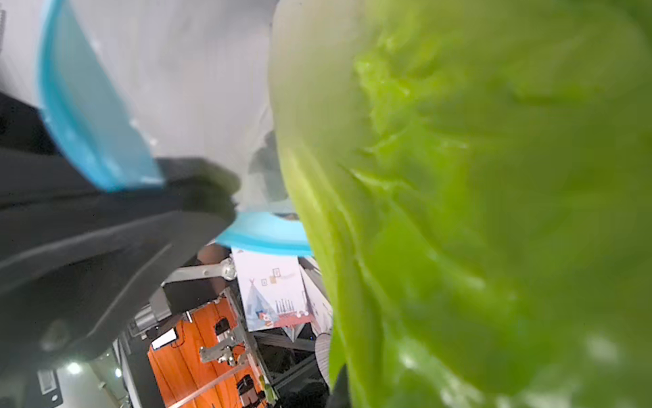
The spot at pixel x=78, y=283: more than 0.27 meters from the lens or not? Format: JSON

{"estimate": false}

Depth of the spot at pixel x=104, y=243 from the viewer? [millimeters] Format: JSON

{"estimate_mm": 111}

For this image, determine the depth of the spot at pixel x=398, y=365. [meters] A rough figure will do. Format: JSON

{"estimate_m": 0.08}

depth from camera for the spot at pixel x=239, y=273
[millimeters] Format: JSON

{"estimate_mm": 943}

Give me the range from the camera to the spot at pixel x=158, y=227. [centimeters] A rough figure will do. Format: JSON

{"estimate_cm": 11}

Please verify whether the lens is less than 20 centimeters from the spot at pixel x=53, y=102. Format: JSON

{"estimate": true}

